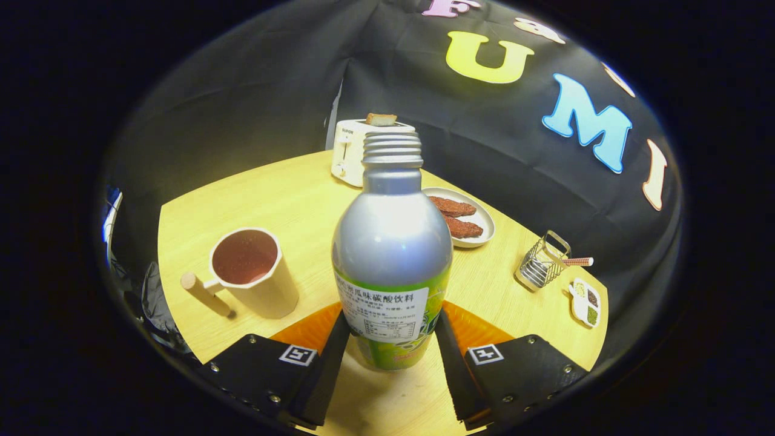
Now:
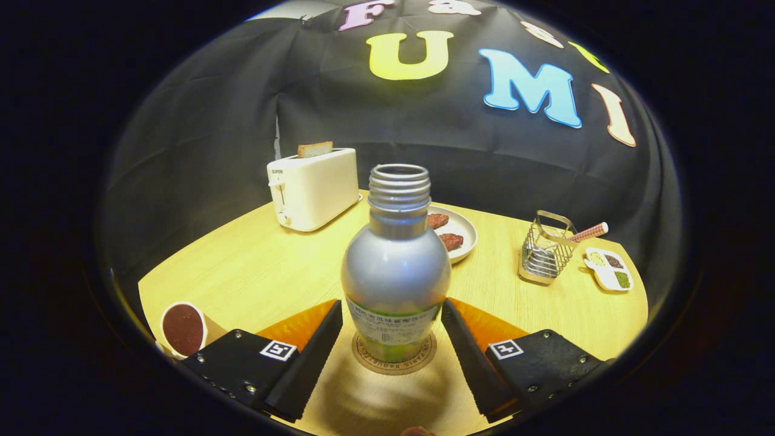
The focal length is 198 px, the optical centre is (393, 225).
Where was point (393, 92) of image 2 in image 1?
[461, 87]
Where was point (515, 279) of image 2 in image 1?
[510, 277]
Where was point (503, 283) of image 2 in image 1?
[500, 277]
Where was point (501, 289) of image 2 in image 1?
[496, 280]
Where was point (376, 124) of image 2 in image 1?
[439, 111]
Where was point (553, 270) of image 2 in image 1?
[541, 281]
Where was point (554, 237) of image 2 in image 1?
[553, 256]
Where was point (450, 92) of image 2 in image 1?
[513, 103]
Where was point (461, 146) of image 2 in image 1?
[507, 153]
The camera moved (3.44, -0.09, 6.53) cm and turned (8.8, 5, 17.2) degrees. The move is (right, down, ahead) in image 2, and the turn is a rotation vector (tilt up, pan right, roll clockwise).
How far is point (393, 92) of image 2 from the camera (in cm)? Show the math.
Same point in image 1: (461, 87)
Lens distortion: too large to triangulate
Depth by eye ≈ 50.3 cm
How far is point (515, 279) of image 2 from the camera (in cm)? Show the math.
Same point in image 1: (510, 277)
Lens distortion: too large to triangulate
Depth by eye ≈ 25.0 cm
